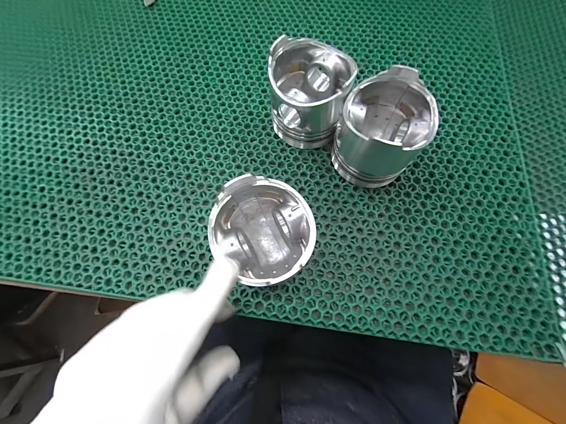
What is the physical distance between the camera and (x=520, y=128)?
31.5 centimetres

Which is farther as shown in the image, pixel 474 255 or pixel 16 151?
pixel 16 151

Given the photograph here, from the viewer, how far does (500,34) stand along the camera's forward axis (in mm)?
367

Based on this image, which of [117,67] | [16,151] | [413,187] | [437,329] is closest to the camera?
[437,329]

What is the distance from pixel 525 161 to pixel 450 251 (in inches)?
6.37

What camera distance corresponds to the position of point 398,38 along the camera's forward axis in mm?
367

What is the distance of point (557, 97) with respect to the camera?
1.096 feet

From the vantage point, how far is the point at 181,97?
0.340 meters

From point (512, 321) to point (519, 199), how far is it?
139 mm

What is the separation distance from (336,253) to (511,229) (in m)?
0.200

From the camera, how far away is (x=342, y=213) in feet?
0.929

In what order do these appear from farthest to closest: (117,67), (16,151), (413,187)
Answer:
(117,67) → (16,151) → (413,187)

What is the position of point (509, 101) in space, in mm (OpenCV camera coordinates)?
(311, -152, 330)

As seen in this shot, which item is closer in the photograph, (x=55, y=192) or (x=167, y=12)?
(x=55, y=192)

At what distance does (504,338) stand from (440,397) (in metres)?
0.228

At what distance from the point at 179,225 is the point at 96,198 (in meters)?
0.112

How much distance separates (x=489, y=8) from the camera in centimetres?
38.5

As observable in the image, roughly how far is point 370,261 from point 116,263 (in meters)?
0.283

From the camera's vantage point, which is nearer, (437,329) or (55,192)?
(437,329)

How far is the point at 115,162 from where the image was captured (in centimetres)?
30.9

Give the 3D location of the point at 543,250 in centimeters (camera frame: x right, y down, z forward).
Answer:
(28.9, 4.3, 26.6)

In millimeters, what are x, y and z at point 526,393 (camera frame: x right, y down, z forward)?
(682, 510, 675)

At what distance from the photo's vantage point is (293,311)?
9.90 inches
